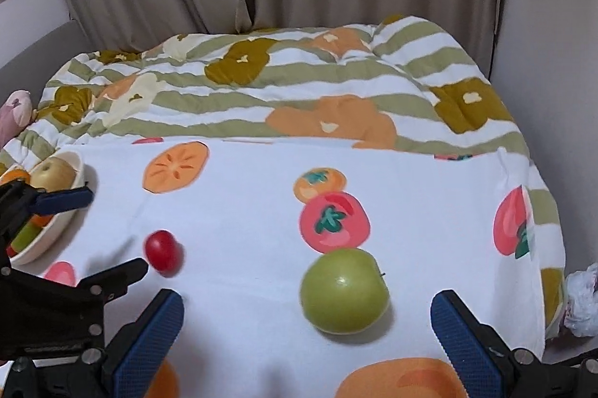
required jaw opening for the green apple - 0.051 m
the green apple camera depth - 0.159 m
